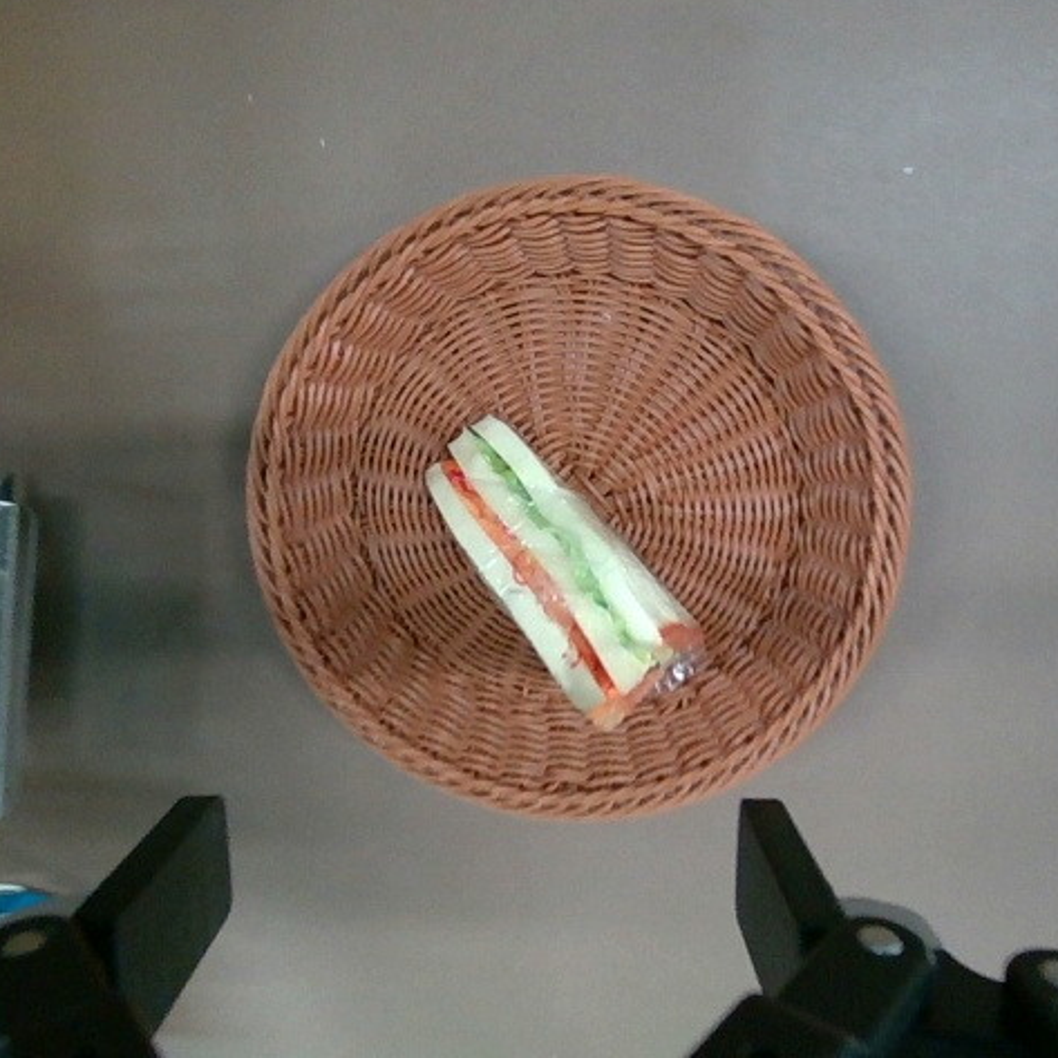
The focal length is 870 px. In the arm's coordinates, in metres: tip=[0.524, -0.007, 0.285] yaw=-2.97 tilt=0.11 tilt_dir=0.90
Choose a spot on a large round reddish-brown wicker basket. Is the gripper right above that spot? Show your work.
Large round reddish-brown wicker basket: pixel (772, 385)
Going straight down, the gripper lands at: (560, 548)
Offset right in the image: about 0.095 m
Offset up in the image: about 0.059 m
Image right, in the arm's axes = (cos(yaw), sin(yaw)) = (cos(-2.97), sin(-2.97)) = (-0.985, -0.171)
Image up, in the arm's axes = (-sin(yaw), cos(yaw)) = (0.171, -0.985)
Move = offset right * image right + offset up * image up = 0.095 * (-0.985, -0.171) + 0.059 * (0.171, -0.985) = (-0.083, -0.074) m
Target = tip + move = (0.524, -0.007) + (-0.083, -0.074) = (0.441, -0.081) m
Distance to move = sqrt((-0.083)^2 + (-0.074)^2) = 0.111 m
Lined up (within 0.02 m)? 0.111 >= 0.02, so no
